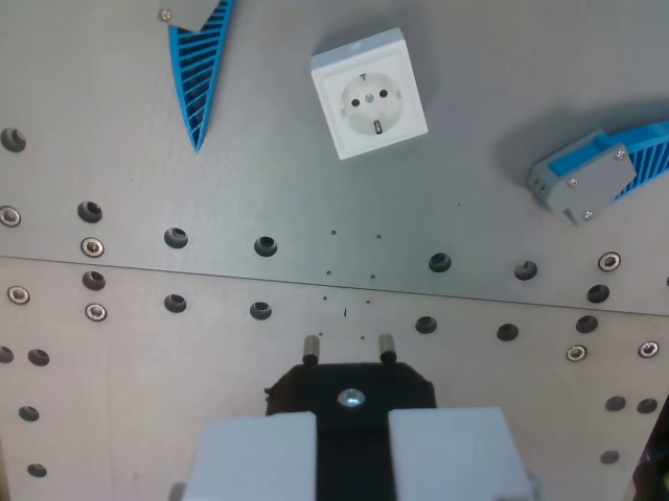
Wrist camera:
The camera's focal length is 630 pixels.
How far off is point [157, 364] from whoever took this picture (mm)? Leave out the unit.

552

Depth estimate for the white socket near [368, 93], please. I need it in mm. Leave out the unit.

415

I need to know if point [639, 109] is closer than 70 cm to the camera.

yes

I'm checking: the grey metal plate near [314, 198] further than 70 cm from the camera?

no

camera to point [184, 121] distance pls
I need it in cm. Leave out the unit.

45.6

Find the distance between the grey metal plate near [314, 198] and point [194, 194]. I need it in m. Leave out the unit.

0.091

